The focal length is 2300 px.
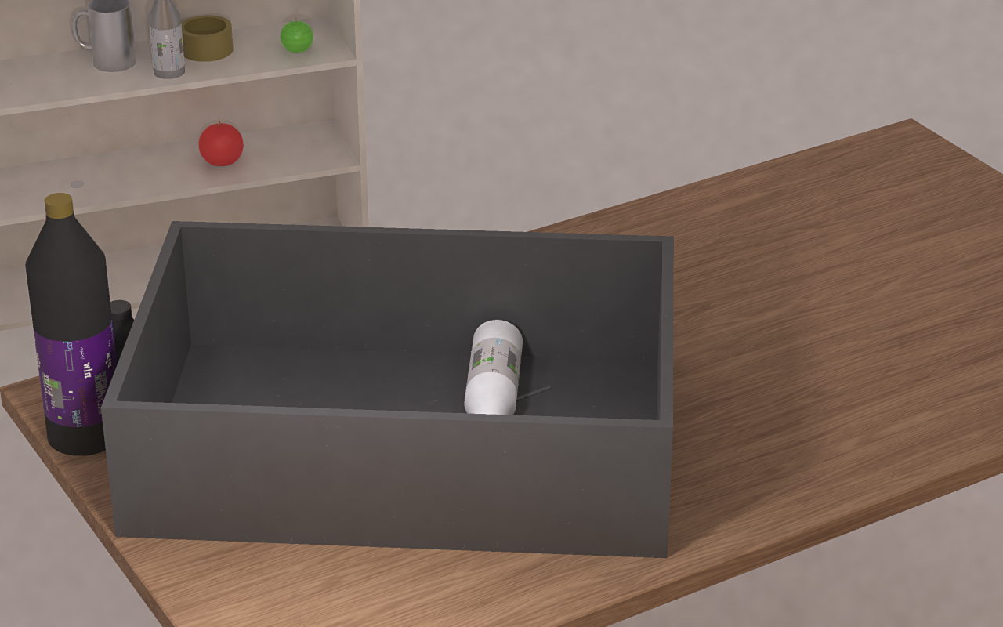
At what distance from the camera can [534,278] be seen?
9.040 feet

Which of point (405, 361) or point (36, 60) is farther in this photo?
point (36, 60)

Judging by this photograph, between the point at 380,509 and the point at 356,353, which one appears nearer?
the point at 380,509

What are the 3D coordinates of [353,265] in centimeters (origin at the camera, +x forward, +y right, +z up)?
(276.2, -17.8, 5.8)

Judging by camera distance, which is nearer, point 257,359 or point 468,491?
point 468,491

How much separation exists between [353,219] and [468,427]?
6.640 ft

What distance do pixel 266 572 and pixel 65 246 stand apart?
1.380ft

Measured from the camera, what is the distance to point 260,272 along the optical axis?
277.6 centimetres

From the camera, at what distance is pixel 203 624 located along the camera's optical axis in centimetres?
238.5

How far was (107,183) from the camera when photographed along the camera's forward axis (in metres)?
4.199

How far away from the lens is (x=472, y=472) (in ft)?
7.988

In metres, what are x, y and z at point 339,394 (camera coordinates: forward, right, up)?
(2.743, -0.193, -0.097)

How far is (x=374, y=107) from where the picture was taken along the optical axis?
16.284 ft

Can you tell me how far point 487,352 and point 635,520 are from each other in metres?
0.350

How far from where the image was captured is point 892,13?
537.4 cm

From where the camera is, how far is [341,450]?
2431 millimetres

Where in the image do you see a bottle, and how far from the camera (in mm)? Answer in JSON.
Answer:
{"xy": [494, 369], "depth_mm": 2679}

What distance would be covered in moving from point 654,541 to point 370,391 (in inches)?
17.82
